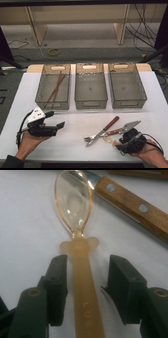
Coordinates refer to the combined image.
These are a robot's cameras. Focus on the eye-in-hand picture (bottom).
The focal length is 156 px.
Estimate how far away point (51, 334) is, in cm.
11.1
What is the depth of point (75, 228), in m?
0.110
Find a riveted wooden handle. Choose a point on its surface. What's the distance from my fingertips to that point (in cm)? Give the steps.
Where the fingertips would meet: at (85, 268), depth ≈ 11.2 cm
Riveted wooden handle: at (159, 220), depth ≈ 10.4 cm
Ahead = object depth − fingertip depth = 10.4 − 11.2 = -0.8 cm
Right of the fingertips ≈ 4.9 cm
Down from the fingertips ≈ -3.2 cm
Straight-line distance = √(ahead² + right² + down²) = √((-0.8)² + 4.9² + (-3.2)²) = 5.9 cm
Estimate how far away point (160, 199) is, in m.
0.119
